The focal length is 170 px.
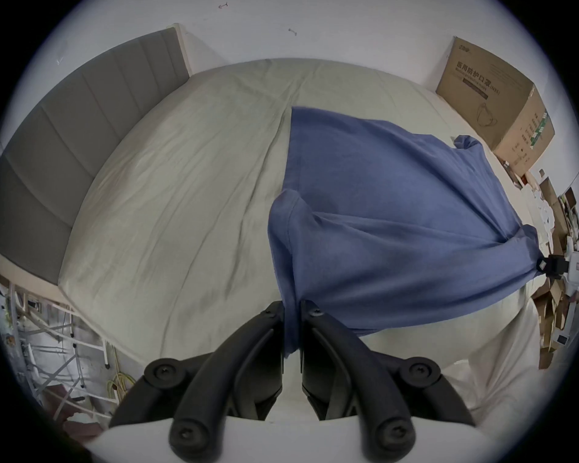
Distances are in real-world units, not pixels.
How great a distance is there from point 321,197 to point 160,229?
210mm

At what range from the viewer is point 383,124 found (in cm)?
25.1

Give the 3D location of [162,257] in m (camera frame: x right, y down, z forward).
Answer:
(-0.155, 0.031, 0.173)

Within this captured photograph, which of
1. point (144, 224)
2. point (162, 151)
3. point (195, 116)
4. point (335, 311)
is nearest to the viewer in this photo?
point (335, 311)

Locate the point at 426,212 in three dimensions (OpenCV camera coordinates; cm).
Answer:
(17.2, -2.4, 17.4)

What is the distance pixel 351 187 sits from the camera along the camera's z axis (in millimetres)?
197

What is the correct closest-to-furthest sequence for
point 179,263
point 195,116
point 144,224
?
point 179,263 → point 144,224 → point 195,116

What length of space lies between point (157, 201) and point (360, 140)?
0.322 metres

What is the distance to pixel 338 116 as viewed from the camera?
25.0 centimetres

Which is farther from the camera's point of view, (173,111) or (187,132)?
(173,111)

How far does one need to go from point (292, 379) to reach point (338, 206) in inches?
7.33

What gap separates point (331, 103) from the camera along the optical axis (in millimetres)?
315

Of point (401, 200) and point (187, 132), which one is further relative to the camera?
point (187, 132)

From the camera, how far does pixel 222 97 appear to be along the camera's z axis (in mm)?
351

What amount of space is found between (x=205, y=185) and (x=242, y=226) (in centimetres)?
9.1

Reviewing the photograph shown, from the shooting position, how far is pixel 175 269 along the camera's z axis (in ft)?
0.547

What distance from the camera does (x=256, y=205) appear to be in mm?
199

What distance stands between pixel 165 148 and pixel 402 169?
423 millimetres

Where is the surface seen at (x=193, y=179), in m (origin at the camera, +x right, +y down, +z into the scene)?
(-0.141, -0.077, 0.224)

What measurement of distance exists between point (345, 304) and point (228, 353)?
0.106m

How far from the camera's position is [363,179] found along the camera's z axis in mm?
200

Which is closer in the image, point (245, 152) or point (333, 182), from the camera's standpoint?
point (333, 182)

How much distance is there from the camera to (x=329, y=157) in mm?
223
